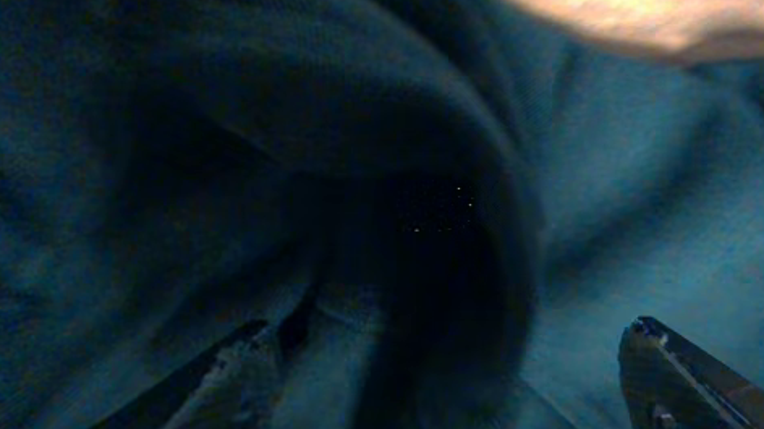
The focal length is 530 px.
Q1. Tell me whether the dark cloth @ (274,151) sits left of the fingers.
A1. Yes

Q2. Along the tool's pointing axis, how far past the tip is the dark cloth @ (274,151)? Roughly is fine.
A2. The dark cloth @ (274,151): 0.06 m.

